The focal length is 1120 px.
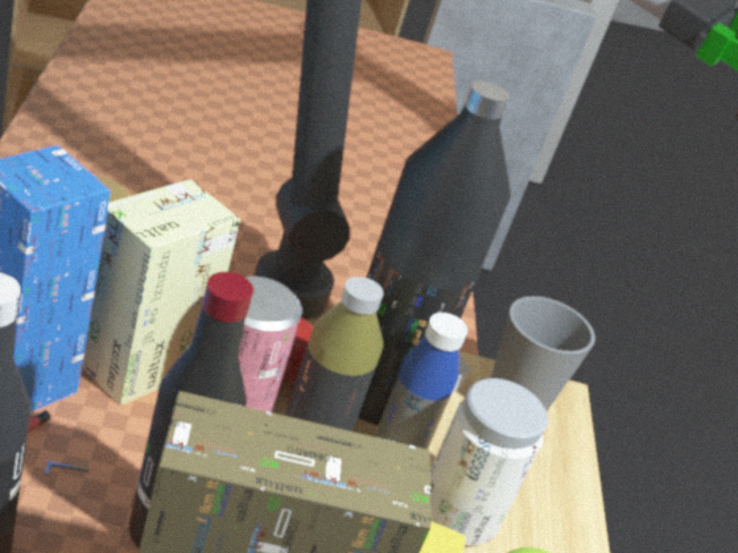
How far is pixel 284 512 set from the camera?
0.618m

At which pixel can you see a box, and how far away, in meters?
[46, 255], 0.790 meters

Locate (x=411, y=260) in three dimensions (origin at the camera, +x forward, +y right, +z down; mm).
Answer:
(890, 33, -13)

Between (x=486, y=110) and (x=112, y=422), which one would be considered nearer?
(x=486, y=110)

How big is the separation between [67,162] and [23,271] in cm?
8.9

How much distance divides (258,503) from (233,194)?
25.62 inches

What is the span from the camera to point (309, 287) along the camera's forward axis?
3.482 feet

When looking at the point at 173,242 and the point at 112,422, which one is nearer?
the point at 173,242

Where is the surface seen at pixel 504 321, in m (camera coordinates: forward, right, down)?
(2.614, 0.315, 0.104)

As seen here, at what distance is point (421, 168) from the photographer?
0.865 meters

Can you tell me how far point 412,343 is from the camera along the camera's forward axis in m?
0.931

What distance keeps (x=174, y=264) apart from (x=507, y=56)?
172.1 cm

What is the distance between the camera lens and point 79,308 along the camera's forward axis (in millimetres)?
852

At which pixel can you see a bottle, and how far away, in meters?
[437,232], 0.870 meters

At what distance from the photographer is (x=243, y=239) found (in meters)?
1.158

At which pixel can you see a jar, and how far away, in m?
(485,458), 0.839 m

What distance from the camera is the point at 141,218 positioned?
2.794 ft

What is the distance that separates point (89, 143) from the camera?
1.227 metres

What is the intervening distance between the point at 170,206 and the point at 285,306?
120mm
